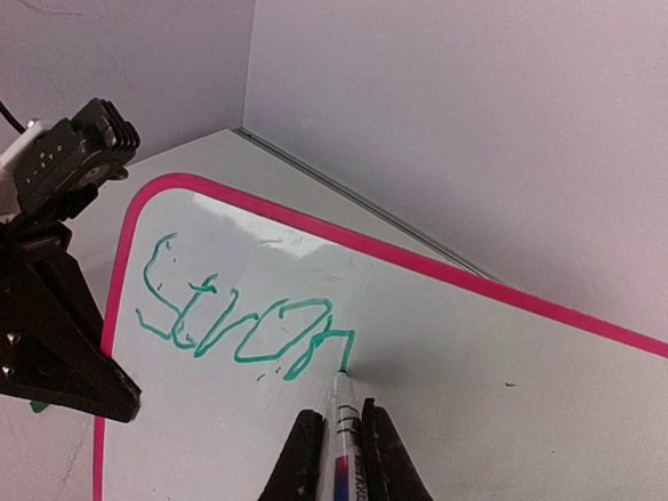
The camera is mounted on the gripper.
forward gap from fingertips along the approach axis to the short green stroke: 5 cm.
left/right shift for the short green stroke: 1 cm left.
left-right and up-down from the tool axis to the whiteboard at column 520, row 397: 7 cm right; 4 cm down.
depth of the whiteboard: 14 cm.
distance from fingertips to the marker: 3 cm.
